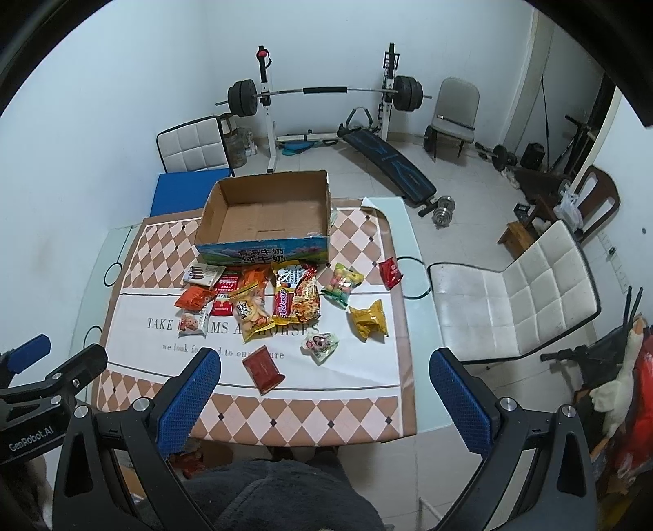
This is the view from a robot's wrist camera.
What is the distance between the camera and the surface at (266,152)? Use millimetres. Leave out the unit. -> 2200
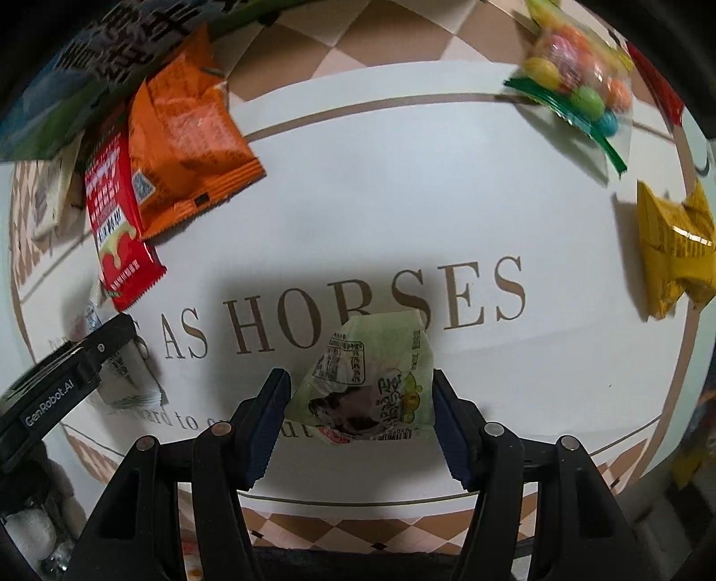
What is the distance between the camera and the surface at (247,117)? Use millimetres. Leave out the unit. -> 106
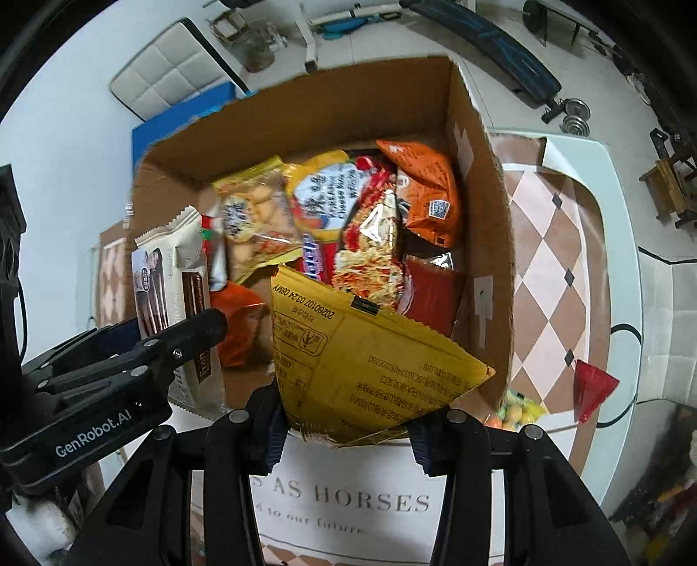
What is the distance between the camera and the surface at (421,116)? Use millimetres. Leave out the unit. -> 219
